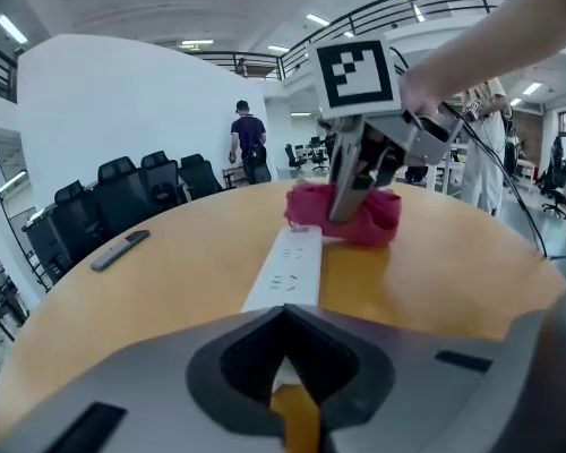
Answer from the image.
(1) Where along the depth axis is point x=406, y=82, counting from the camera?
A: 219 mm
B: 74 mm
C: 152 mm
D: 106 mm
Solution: D
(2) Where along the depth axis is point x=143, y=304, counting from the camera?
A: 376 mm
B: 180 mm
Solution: B
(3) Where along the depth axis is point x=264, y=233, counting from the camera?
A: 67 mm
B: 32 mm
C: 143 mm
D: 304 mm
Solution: D
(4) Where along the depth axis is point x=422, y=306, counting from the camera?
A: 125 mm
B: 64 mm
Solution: A
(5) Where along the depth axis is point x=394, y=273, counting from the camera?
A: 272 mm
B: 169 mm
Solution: B
